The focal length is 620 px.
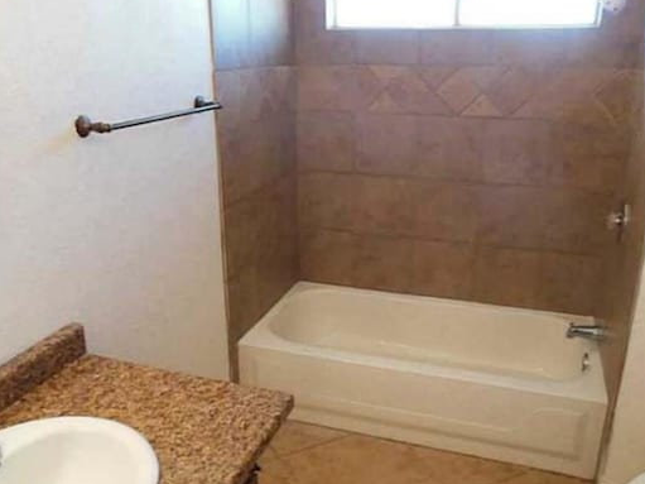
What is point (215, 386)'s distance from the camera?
1.36 meters

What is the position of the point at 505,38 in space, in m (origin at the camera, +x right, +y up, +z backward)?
(0.74, 0.82, -2.51)

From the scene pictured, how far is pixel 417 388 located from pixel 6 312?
60.6 inches

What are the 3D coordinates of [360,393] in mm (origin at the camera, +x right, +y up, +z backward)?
(151, -603, -2463)

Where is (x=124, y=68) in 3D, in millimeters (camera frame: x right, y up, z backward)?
(-518, 452, -1620)

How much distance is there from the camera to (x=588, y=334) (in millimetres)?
2498

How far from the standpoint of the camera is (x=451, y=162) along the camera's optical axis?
108 inches

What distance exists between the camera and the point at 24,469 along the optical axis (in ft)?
3.82

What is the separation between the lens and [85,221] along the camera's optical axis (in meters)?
1.54

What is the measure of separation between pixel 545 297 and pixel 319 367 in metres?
1.11

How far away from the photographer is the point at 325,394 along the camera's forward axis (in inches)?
99.2

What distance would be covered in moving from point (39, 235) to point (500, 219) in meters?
1.97

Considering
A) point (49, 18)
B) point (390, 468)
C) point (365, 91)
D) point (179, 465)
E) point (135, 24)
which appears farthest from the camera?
point (365, 91)

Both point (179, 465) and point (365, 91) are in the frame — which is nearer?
point (179, 465)

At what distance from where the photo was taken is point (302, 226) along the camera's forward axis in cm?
306

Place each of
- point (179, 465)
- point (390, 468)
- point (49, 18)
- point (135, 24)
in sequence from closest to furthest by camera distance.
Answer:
point (179, 465) → point (49, 18) → point (135, 24) → point (390, 468)

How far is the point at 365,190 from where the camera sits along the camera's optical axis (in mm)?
2902

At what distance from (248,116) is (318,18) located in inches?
25.3

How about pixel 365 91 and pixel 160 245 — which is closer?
pixel 160 245

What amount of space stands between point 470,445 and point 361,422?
0.43 meters

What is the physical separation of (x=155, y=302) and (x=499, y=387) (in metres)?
1.27

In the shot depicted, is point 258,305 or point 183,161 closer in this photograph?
point 183,161

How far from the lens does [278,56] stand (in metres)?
2.63
